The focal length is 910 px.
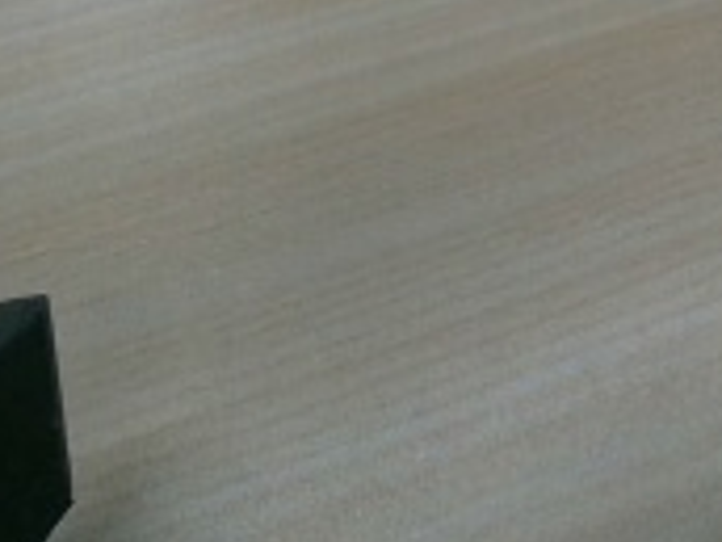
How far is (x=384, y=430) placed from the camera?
11.2cm

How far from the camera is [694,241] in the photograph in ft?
0.414

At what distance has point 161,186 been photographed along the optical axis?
0.131 meters

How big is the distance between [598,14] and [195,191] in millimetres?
73

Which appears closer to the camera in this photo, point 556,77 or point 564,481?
point 564,481

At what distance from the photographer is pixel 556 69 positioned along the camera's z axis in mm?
143

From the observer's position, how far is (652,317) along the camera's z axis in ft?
0.393

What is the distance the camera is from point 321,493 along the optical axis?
0.353 ft

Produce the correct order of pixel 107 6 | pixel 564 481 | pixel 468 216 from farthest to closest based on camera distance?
pixel 107 6
pixel 468 216
pixel 564 481

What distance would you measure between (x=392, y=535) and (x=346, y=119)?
0.063 m

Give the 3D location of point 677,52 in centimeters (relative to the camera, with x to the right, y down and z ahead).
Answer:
(5.1, -3.5, 14.5)

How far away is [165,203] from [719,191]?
0.262 feet

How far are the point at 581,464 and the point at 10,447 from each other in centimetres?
6.5

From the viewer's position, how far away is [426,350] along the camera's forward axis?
11.7 centimetres

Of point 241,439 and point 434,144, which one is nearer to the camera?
point 241,439

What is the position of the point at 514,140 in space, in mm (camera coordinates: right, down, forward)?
(23, -19, 135)

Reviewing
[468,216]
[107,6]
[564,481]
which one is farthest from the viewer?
[107,6]

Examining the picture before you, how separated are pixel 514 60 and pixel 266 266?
0.053m

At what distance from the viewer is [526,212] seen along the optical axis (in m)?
0.129

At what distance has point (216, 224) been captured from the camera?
0.127 meters

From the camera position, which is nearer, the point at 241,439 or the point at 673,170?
the point at 241,439

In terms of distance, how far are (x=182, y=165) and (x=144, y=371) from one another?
33 mm

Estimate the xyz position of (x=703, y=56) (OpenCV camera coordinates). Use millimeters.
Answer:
(56, -35, 145)
